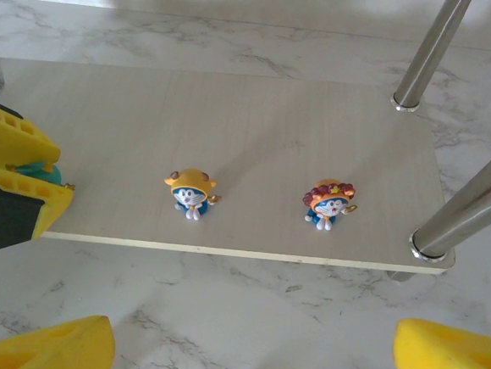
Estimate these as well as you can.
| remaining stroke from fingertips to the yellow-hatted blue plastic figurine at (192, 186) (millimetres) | 159 |
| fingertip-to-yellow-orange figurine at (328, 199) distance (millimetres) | 163 |
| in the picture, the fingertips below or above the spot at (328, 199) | below |
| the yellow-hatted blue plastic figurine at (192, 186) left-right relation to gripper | left |
